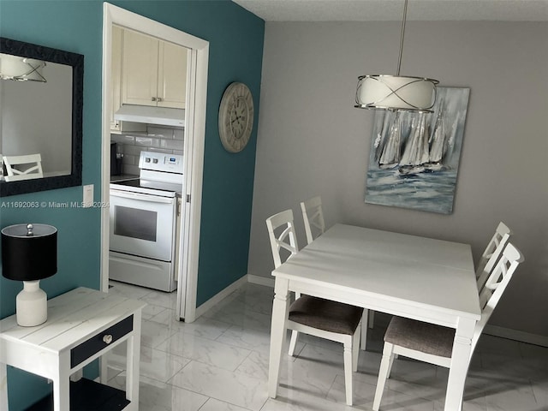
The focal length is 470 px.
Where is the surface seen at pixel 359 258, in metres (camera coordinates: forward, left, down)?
(2.83, -0.51, 0.32)

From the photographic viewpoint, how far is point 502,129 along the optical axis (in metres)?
3.43

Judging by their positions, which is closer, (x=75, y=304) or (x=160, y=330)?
(x=75, y=304)

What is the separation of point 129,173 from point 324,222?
2061 mm

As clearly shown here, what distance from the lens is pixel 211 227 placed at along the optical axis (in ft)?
11.8

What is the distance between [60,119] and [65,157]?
0.56 ft

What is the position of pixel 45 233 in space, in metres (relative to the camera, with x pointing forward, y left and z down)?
(1.95, 0.94, 0.12)

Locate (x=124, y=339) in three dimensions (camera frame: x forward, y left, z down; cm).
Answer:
(213, 67, 60)

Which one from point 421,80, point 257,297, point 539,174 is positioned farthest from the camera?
point 257,297

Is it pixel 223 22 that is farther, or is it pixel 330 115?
pixel 330 115

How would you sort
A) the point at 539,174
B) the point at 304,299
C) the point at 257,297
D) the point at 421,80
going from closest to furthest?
the point at 421,80 < the point at 304,299 < the point at 539,174 < the point at 257,297

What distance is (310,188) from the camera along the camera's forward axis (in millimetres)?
4016

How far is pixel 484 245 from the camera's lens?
3576 millimetres

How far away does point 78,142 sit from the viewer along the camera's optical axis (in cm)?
217

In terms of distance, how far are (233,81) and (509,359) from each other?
2.80 meters

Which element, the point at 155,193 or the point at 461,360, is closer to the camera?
the point at 461,360

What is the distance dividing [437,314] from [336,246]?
0.96 metres

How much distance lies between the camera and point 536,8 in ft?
9.73

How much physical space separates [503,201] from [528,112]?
656 millimetres

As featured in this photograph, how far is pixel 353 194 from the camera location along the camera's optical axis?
389cm

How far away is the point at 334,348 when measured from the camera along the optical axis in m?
3.25

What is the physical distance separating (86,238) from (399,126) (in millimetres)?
2416

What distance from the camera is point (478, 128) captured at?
3479 millimetres
